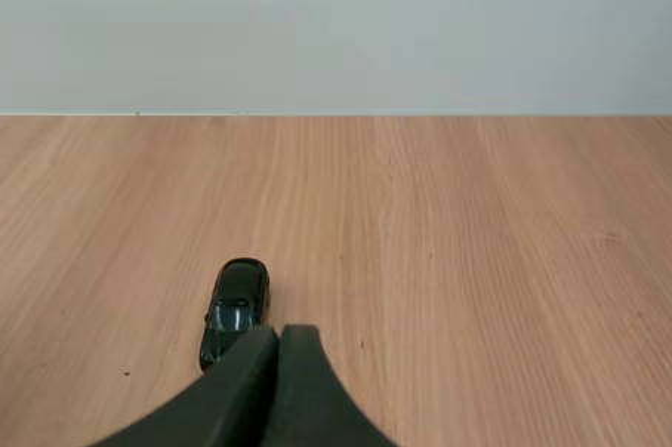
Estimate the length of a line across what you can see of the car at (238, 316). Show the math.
Real size ≈ 2.8 cm
Endpoints: (207, 310), (264, 321)
Apparent size = sqrt((264 - 207)^2 + (321 - 310)^2) = 58 px
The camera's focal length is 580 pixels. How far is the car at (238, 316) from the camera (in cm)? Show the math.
Distance from the camera = focal length * real size / apparent size = 580 * 2.8 / 58 = 28.0 cm
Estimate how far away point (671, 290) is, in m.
0.315
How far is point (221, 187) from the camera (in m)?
0.399
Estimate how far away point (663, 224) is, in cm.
36.5
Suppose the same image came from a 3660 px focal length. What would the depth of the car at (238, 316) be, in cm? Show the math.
Distance from the camera = focal length * real size / apparent size = 3660 * 2.8 / 58 = 176.7 cm
